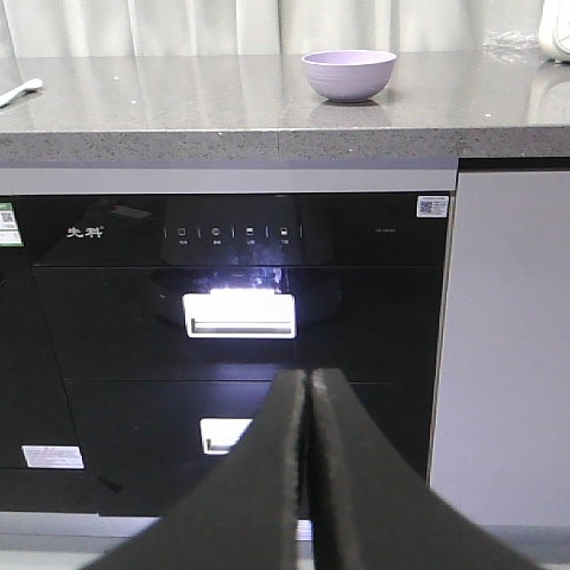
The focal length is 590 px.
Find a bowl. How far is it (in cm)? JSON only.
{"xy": [347, 76], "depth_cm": 79.8}
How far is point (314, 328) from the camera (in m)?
0.889
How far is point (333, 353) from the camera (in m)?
0.910
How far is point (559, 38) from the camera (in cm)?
104.2
